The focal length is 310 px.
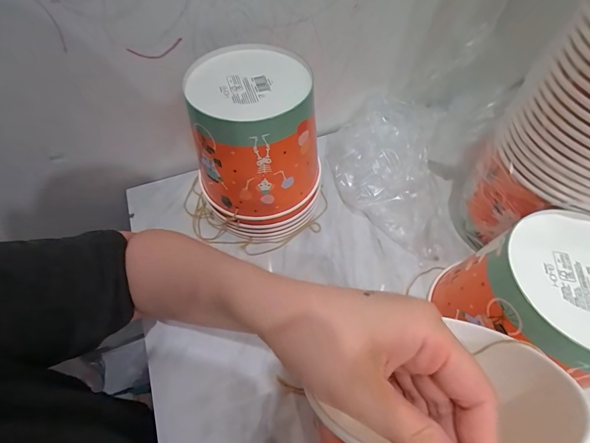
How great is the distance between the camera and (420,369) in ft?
0.51

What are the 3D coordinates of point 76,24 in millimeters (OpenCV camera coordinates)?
(-229, -206, 327)

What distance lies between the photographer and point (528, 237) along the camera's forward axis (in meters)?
0.28

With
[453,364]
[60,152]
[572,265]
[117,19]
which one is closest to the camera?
[453,364]

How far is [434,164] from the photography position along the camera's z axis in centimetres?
46.5

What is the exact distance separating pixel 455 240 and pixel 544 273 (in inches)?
6.69

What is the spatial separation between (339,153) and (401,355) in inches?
13.95

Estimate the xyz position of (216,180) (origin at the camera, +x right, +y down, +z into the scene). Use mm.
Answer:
(-90, -47, 358)

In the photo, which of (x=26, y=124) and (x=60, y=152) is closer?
(x=26, y=124)

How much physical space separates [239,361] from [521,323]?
0.27 metres

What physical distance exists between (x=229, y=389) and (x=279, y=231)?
0.624 ft

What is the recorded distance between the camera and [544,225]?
281 mm

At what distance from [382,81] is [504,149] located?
245 mm

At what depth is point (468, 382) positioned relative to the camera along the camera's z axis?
14.7 centimetres

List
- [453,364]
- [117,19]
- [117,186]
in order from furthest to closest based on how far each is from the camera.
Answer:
[117,186]
[117,19]
[453,364]

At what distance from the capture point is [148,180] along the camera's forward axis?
0.48m

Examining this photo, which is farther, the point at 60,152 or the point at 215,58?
the point at 60,152

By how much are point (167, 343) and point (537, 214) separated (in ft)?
1.29

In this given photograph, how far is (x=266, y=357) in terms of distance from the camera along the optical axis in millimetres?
336

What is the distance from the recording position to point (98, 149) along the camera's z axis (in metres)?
0.43

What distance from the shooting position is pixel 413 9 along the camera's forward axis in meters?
0.42

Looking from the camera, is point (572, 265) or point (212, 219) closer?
point (572, 265)

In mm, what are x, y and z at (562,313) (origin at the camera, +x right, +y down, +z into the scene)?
(204, 70, 238)
